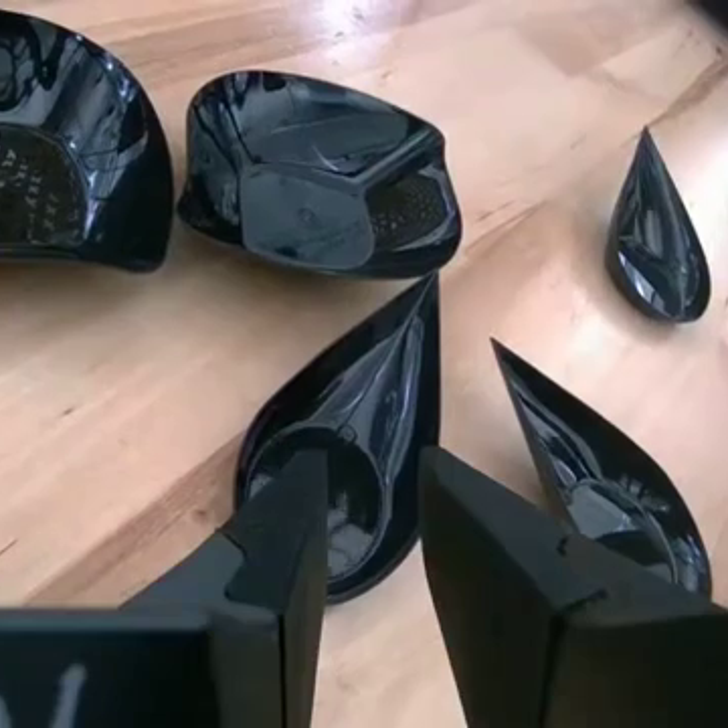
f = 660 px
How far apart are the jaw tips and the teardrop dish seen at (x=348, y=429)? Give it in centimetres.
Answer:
6.0
